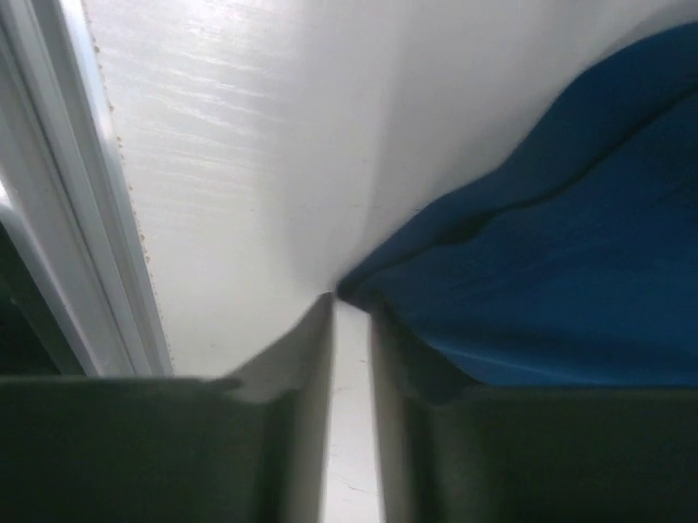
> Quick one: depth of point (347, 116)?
10.5 centimeters
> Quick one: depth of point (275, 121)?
10.9 centimeters
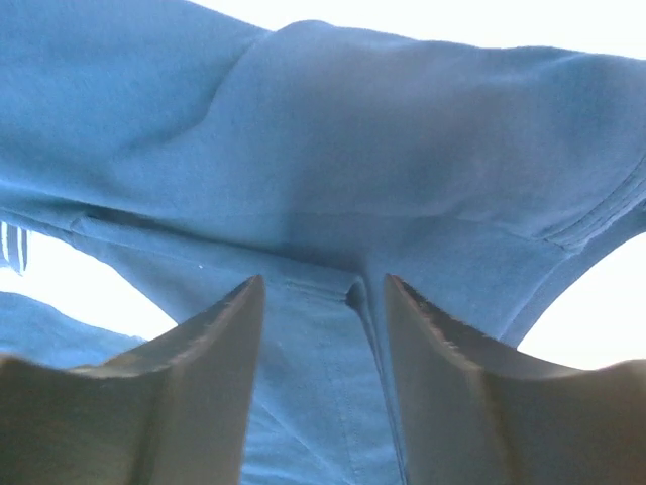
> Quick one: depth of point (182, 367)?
7.1 centimeters
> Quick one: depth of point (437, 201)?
15.0 centimeters
